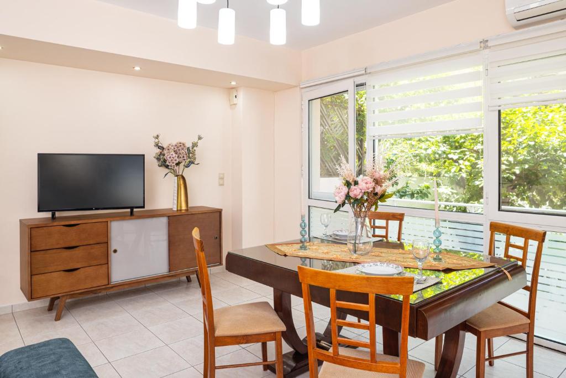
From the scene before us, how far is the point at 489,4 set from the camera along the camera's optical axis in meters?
3.00

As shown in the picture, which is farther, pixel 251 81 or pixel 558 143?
pixel 251 81

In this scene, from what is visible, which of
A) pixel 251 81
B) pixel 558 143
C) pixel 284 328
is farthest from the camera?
pixel 251 81

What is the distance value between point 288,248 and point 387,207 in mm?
1648

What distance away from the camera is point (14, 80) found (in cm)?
347

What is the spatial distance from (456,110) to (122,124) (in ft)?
10.7

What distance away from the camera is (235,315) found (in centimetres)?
220

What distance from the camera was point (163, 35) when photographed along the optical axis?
3.59m

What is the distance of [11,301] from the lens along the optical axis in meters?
3.53

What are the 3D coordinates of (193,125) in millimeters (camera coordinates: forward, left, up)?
(4602, 1066, 754)

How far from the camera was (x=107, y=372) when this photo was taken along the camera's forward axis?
2.47 m

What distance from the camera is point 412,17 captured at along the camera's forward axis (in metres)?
3.55

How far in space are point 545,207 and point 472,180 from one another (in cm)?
64

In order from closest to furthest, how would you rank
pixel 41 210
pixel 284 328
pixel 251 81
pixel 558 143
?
1. pixel 284 328
2. pixel 558 143
3. pixel 41 210
4. pixel 251 81

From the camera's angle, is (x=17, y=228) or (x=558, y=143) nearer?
(x=558, y=143)

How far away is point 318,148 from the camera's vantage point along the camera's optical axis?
179 inches

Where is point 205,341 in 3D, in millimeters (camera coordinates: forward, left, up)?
(2215, 444, -871)

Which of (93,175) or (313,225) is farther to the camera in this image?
(313,225)

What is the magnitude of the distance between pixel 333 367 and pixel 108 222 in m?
2.69

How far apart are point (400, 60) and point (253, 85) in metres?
1.77

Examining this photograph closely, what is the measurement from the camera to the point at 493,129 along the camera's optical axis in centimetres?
301

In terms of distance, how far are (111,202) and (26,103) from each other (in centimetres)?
116

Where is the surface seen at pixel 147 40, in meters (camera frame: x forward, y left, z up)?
(3.49, 1.22, 1.34)
